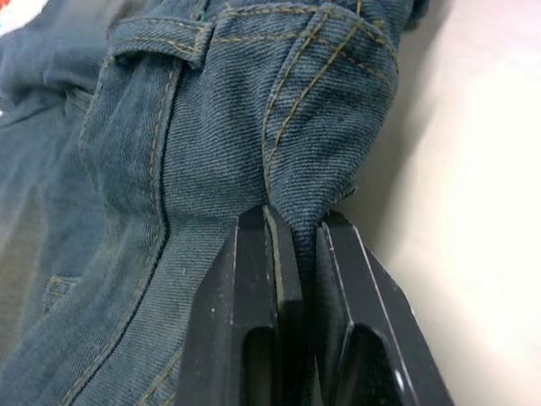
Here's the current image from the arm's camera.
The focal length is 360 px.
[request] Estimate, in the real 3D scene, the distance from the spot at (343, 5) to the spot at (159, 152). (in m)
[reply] 0.068 m
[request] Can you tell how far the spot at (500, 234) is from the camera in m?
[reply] 0.095 m
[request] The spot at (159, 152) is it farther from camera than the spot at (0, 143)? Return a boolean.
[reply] false
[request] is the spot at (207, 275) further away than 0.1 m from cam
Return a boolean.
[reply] false
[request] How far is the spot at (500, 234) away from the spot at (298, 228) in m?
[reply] 0.058 m
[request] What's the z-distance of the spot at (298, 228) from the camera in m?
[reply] 0.080 m
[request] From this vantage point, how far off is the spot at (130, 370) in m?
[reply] 0.099 m
